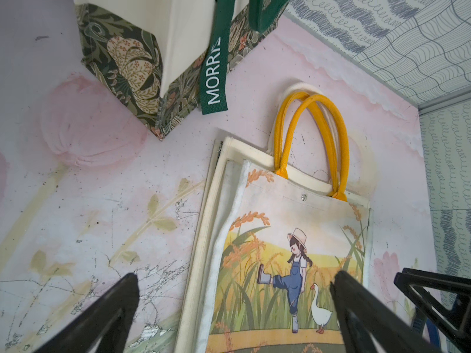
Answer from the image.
Query: If the gripper were to line up with the bag near (290, 233), would it shift left or right?
a) right
b) left
Result: a)
Query: How far in front of the tool tip does the bag near (290, 233) sit along the gripper's axis, ignoring sideways offset?
a) 10.0cm
b) 5.5cm
c) 18.3cm
Result: c)
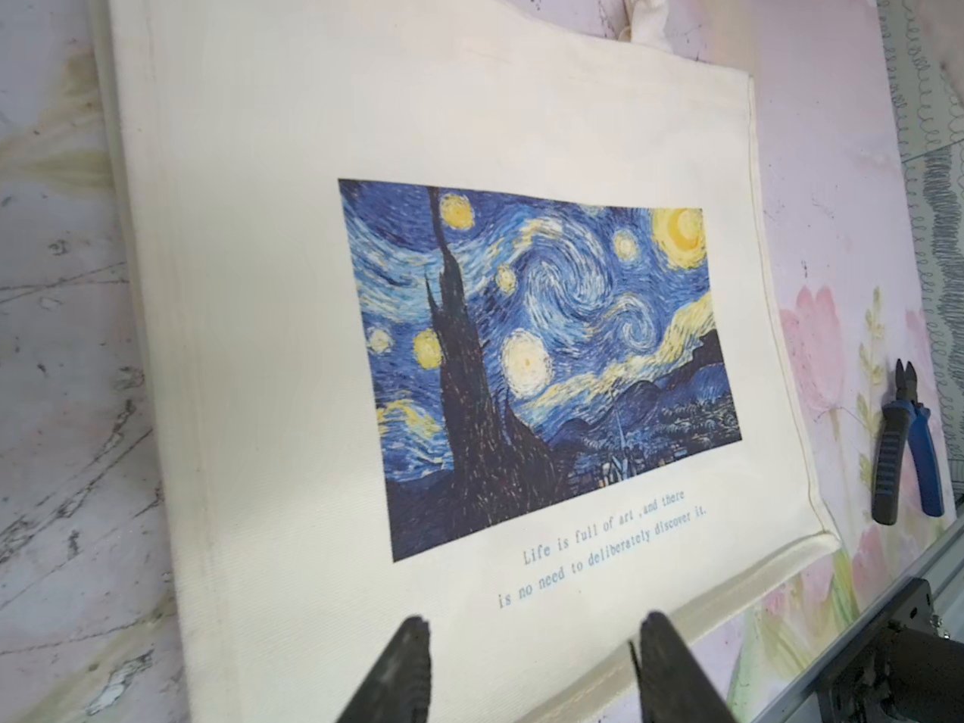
Query: If the gripper were to line up with the canvas bag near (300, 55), would it shift left or right?
a) right
b) left
Result: b)
Query: How far in front of the tool tip does the canvas bag sit along the gripper's axis, ignoring sideways offset?
a) 72.1cm
b) 148.8cm
c) 16.9cm
d) 35.0cm
Result: c)
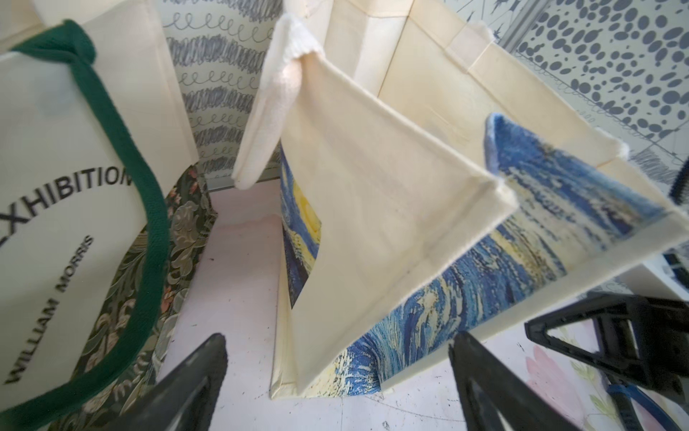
Query: If the gripper were to line up with the canvas bag near (73, 297), would it shift left or right?
a) left
b) right
Result: a)
Query: How far in front of the tool tip does the canvas bag near (73, 297) sit along the gripper's axis, ignoring sideways offset?
a) 27.2cm
b) 15.6cm
c) 9.0cm
d) 5.2cm
Result: d)
